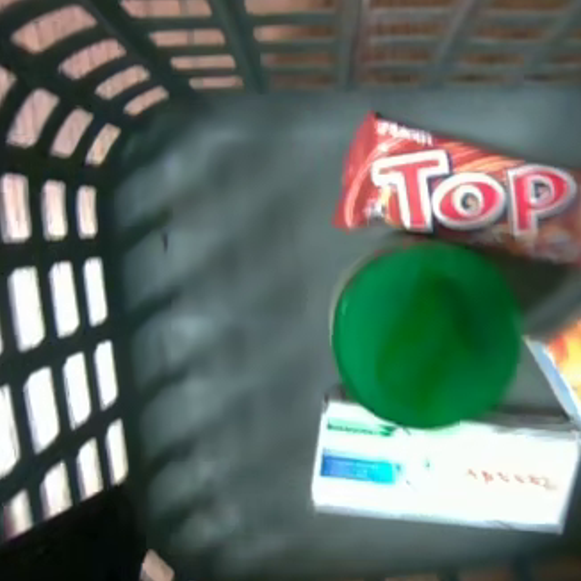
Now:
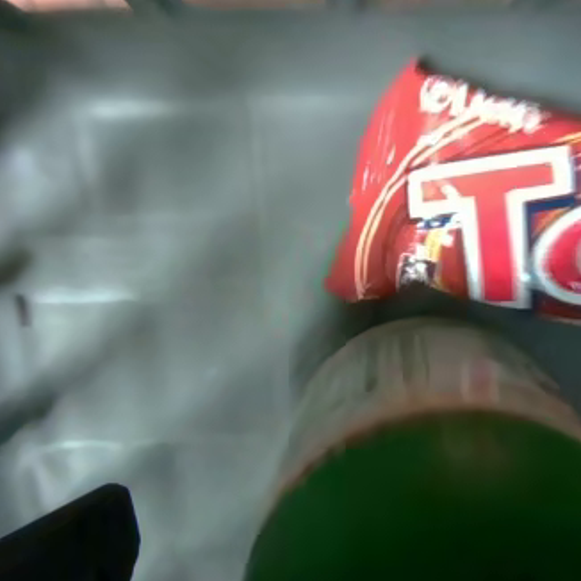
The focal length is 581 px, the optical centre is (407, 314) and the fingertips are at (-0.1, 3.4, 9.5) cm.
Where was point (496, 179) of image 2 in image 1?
[412, 165]
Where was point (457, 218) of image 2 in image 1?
[395, 184]
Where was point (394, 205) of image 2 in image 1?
[364, 178]
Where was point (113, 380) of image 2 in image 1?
[211, 282]
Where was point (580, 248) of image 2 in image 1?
[454, 198]
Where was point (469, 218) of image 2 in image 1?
[401, 184]
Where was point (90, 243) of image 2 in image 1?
[203, 207]
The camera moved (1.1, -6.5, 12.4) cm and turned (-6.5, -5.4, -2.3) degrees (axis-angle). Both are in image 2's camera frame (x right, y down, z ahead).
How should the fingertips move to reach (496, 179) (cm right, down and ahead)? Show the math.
In image 1: (412, 165)
Lens distortion: small
With the camera's turn undone = (412, 165) rotated by (6.5, 5.4, 2.3) degrees = (476, 93)
Parallax in y = 93 - 179 = -86 px
Pixels from centre = 93 - 314 = -221 px
Depth = (focal length * move down - pixels from centre * move ahead) / parallax = (581 * (-6.5) - (-221) * 12.4) / (-86) = (-3776.5 - (-2740.4)) / (-86) = -1036.1 / (-86) = 12.0 cm
Right of the camera = (x - centre x) * depth / focal length = (496 - 407) * 12.0 / 581 = 1.8 cm
Down from the camera = (y - centre y) * depth / focal length = (179 - 314) * 12.0 / 581 = -2.8 cm
Offset = (right, down, depth) - fingertips = (1.8, -2.8, 12.0) - (-0.1, 3.4, 9.5) = (1.9, -6.2, 2.5) cm
Between the fingers? no
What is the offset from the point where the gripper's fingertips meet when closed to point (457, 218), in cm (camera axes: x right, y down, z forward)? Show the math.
In image 1: (395, 184)
Lens distortion: small
With the camera's turn undone = (395, 184) rotated by (6.5, 5.4, 2.3) degrees = (457, 113)
Parallax in y = 113 - 218 = -105 px
Pixels from centre = 113 - 314 = -201 px
Depth = (focal length * move down - pixels from centre * move ahead) / parallax = (581 * (-6.5) - (-201) * 12.4) / (-105) = (-3776.5 - (-2492.4)) / (-105) = -1284.1 / (-105) = 12.2 cm
Right of the camera = (x - centre x) * depth / focal length = (457 - 407) * 12.2 / 581 = 1.0 cm
Down from the camera = (y - centre y) * depth / focal length = (218 - 314) * 12.2 / 581 = -2.0 cm
Offset = (right, down, depth) - fingertips = (1.0, -2.0, 12.2) - (-0.1, 3.4, 9.5) = (1.1, -5.4, 2.7) cm
Between the fingers? no
